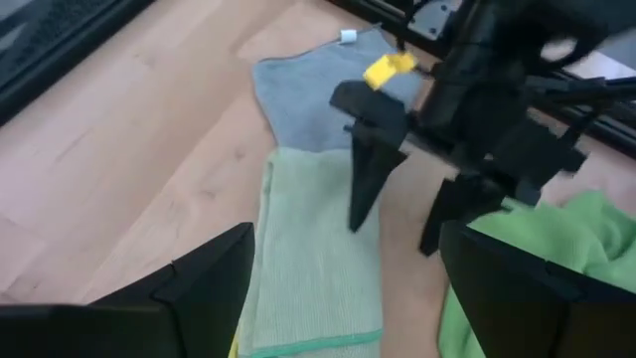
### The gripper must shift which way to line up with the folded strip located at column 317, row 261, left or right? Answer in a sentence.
To reach the folded strip located at column 317, row 261, the hand has to go left.

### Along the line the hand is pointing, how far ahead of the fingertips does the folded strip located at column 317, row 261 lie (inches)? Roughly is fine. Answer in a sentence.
The remaining forward travel before the fingers are even with the folded strip located at column 317, row 261 is 5 in.

